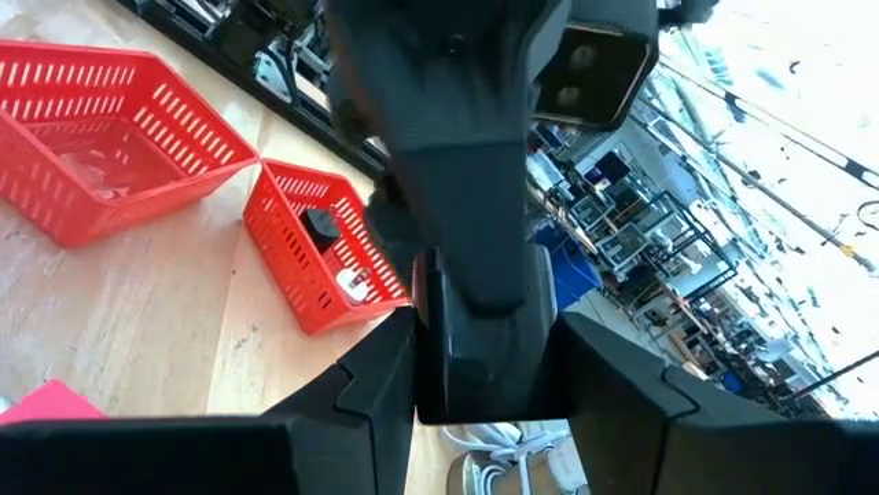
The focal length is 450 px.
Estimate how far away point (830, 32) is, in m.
3.127
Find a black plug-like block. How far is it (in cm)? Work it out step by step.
Location: (319, 220)
Edges: (311, 209), (332, 243)
Apparent size = sqrt((332 - 311)^2 + (243 - 209)^2) = 40 px
Actual size: about 3.5 cm
Distance = focal length * actual size / apparent size = 450 * 3.5 / 40 = 39.4 cm
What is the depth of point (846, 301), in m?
3.860
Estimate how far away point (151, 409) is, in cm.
23.2
